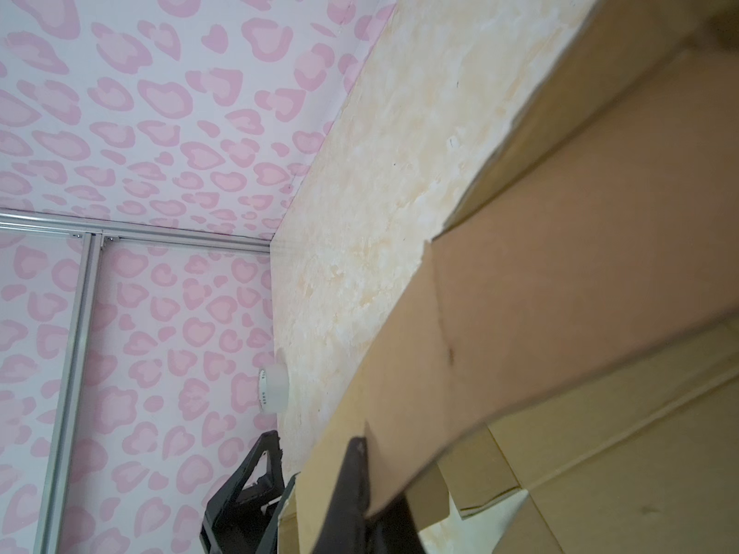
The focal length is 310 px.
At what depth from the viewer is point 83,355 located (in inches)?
24.64

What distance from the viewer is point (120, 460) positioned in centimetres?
63.1

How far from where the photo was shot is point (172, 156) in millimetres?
584

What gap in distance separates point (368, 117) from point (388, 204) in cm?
13.2

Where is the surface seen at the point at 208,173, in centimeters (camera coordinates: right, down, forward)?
(-33.2, -19.9, 63.8)

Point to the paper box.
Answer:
[597,239]

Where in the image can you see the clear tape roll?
(272, 388)

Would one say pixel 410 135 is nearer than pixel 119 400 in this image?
Yes

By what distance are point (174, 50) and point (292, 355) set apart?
0.506m

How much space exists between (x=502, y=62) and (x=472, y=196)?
232 mm

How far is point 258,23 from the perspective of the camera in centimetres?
40.5

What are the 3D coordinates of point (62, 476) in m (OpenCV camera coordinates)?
(-0.563, 0.342, 0.560)

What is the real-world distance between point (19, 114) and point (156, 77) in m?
0.232

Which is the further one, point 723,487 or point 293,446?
point 293,446

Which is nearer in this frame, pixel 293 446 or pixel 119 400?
pixel 293 446

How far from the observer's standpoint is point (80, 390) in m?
0.607

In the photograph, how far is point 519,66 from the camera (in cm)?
23.1

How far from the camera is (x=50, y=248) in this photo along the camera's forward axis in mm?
679

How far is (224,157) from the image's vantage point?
0.603m
